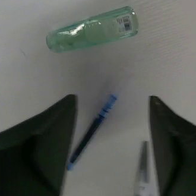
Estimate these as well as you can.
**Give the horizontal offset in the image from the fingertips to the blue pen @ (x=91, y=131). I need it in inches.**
left: 1.1

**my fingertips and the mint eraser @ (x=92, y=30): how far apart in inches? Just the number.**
3.6

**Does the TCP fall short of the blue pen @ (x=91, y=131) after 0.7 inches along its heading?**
Yes

